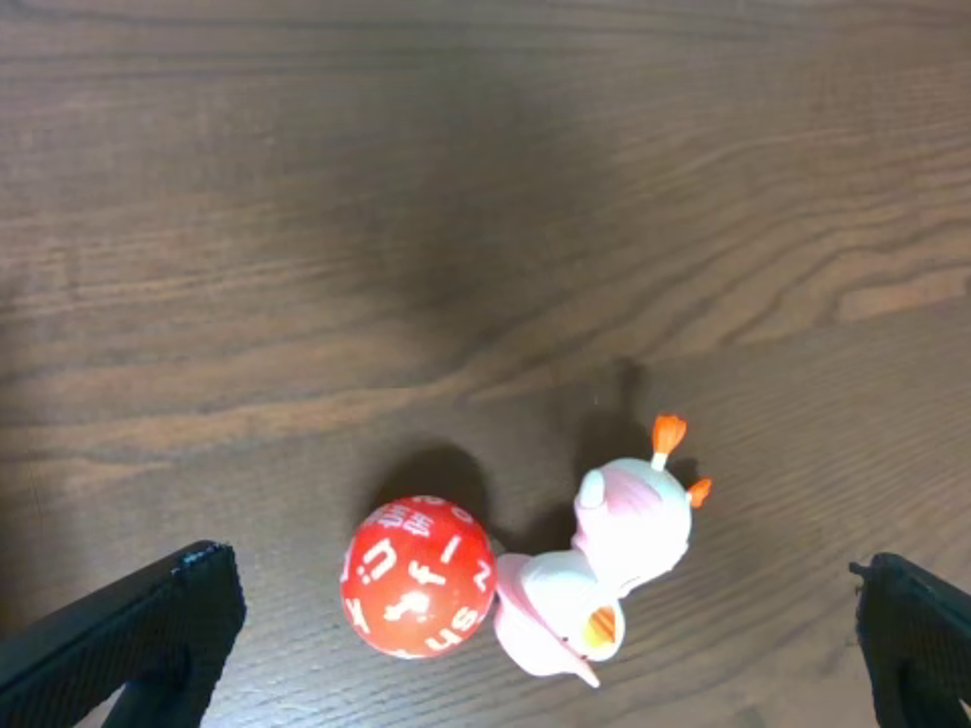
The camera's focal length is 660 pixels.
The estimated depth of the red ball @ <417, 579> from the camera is 24.6 centimeters.
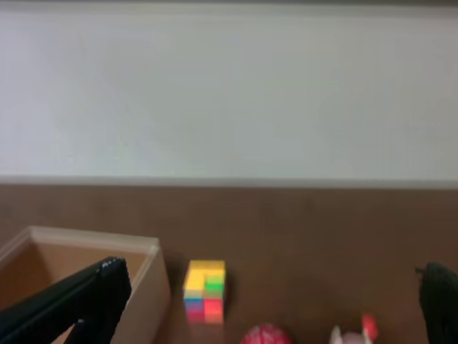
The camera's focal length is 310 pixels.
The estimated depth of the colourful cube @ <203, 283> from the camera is 40.4 centimeters.
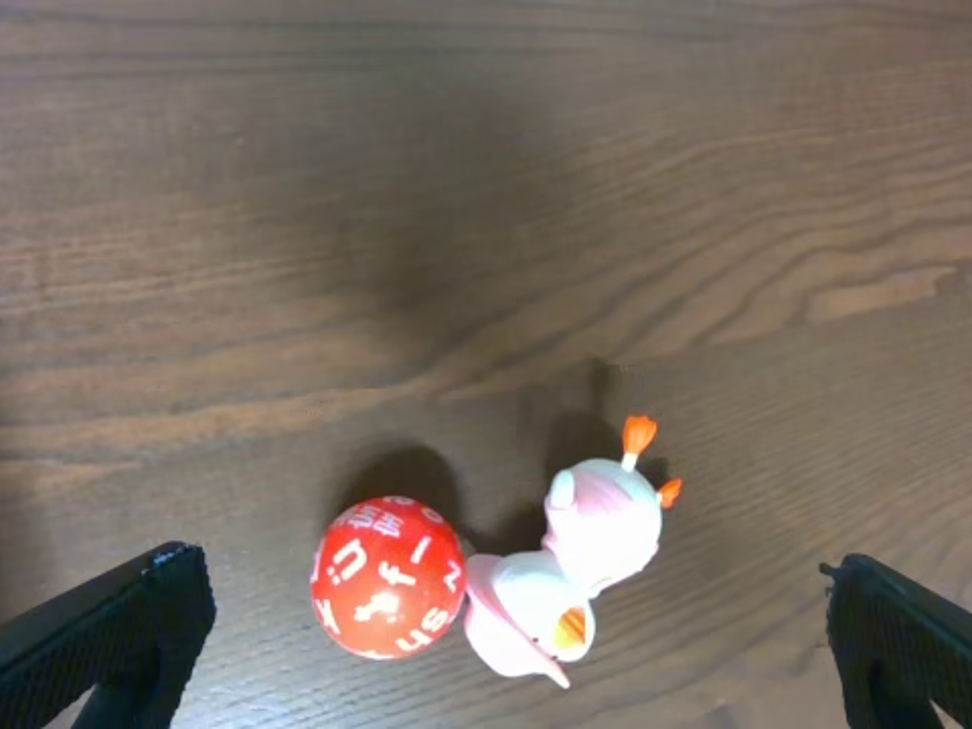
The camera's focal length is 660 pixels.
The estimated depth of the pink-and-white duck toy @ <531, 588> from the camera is 27.6 centimeters.
